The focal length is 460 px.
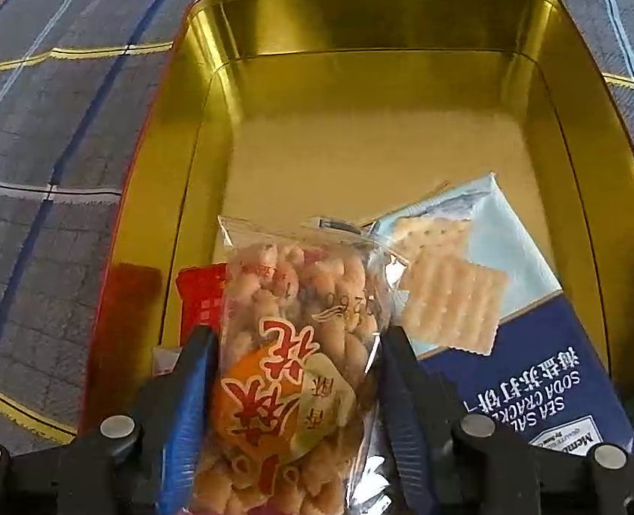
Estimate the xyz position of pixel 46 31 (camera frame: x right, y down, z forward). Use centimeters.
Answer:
(-21.1, -17.3, 28.2)

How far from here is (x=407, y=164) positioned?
0.19m

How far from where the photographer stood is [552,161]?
186 millimetres

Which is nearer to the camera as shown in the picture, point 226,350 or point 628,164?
point 226,350

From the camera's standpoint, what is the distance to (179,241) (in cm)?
18.8

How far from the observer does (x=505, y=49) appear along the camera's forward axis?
20.8 centimetres

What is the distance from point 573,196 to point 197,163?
169 mm

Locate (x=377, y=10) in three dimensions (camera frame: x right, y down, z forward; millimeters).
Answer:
(30, -117, 195)

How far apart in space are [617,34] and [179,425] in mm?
303

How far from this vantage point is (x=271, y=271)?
0.11 m

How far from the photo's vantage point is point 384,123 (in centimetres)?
20.4

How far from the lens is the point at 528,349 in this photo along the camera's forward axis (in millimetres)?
117

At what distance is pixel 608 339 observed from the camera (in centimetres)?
15.1

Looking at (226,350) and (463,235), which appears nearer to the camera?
(226,350)

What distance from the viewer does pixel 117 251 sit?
139mm

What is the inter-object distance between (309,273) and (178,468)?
0.185ft

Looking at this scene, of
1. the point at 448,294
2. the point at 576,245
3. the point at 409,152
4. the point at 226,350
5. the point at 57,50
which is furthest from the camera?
the point at 57,50

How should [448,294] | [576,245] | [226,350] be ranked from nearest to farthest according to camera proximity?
[226,350], [448,294], [576,245]

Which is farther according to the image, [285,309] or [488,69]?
[488,69]

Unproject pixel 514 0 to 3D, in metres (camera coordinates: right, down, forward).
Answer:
(0.094, -0.118, 0.177)

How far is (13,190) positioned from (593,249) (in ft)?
0.96

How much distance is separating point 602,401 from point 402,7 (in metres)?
0.18
